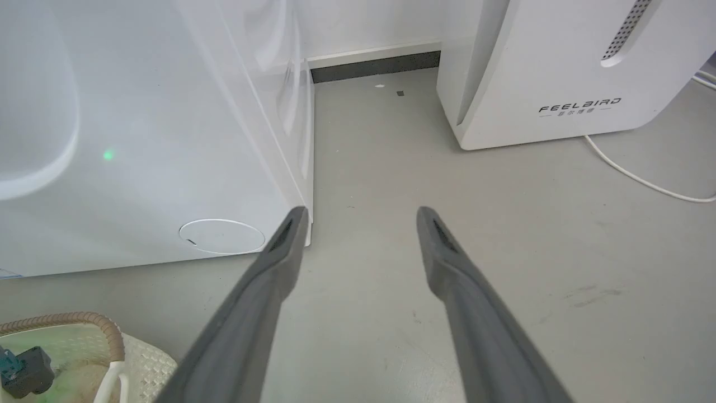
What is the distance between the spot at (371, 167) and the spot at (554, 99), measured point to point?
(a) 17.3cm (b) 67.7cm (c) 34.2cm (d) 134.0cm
c
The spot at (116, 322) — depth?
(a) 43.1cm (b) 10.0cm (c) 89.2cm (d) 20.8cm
a
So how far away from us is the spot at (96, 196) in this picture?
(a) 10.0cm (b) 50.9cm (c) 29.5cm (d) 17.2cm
c
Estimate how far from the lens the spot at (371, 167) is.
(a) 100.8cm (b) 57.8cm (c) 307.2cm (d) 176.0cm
b
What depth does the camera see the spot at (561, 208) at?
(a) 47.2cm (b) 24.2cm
a
